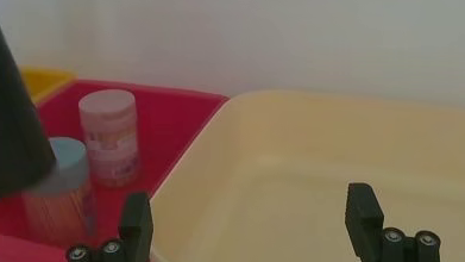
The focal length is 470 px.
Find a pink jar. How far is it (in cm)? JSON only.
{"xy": [110, 132], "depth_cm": 39.7}
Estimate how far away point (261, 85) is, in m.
0.492
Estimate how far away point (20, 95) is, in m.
0.227
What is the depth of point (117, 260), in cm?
14.3
